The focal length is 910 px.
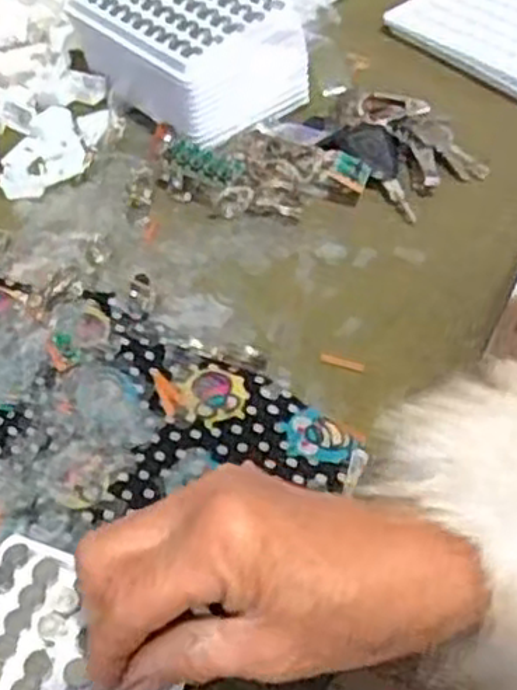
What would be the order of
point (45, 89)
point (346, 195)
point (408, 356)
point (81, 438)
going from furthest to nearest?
point (45, 89) → point (346, 195) → point (408, 356) → point (81, 438)

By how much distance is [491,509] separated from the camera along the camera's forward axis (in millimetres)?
299

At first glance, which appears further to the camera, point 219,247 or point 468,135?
point 468,135

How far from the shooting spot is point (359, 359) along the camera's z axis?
46.4 centimetres

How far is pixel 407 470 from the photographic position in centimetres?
32.9

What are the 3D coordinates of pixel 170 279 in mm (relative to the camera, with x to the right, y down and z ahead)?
(-49, -36, 500)

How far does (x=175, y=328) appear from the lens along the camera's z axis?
1.553 feet

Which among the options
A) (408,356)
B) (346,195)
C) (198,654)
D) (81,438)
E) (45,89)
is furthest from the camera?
(45,89)

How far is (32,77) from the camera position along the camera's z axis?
2.012ft

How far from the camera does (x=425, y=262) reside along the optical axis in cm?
50.8

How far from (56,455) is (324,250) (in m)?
0.191

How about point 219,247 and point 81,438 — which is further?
point 219,247

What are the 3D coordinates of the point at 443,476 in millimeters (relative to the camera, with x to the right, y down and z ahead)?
(61, 44, 314)

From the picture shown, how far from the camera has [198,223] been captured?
529 mm

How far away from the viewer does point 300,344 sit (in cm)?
46.8

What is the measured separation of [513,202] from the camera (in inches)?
20.82

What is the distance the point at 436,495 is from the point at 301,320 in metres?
0.188

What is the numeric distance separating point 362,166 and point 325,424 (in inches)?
6.84

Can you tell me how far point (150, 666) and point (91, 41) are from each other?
16.23 inches

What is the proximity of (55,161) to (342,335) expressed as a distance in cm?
21.2

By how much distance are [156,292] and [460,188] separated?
0.619ft

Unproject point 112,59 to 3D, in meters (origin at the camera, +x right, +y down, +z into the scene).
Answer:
(-0.093, -0.180, 0.575)
